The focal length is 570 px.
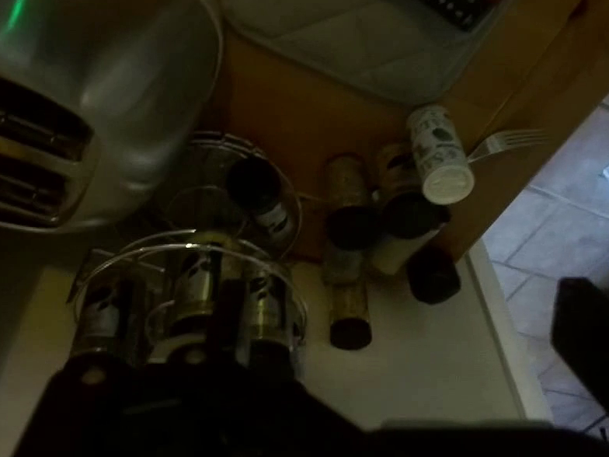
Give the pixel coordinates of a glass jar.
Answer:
(266,206)

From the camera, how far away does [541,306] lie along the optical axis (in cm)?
206.9

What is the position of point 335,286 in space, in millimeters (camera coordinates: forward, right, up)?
(613, 34, -62)

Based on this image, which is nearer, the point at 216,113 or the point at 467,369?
the point at 216,113

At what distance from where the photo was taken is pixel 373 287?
681 mm

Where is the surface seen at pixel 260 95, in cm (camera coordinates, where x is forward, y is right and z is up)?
(48.5, -3.8, 11.3)

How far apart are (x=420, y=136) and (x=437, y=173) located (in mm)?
48

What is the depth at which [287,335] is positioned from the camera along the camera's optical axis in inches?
14.99

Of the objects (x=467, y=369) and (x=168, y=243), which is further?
(x=467, y=369)

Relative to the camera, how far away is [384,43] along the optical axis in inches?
17.71

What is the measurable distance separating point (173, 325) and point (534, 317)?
200.8 centimetres

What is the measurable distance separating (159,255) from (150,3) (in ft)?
0.56

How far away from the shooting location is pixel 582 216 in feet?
5.80

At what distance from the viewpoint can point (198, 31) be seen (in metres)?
0.39

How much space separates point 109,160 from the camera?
0.31m

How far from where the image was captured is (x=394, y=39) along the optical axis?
44.8 cm

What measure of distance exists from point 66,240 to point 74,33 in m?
0.29

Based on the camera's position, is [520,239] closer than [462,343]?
No
